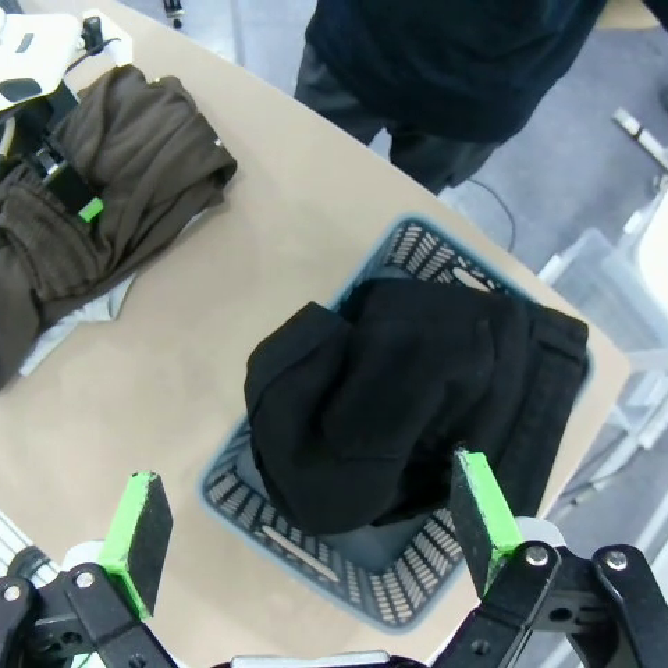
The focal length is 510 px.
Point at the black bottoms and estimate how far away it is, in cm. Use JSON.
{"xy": [401, 395], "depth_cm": 34.5}
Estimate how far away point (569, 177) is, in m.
1.50
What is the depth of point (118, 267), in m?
0.47
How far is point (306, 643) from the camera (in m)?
0.49
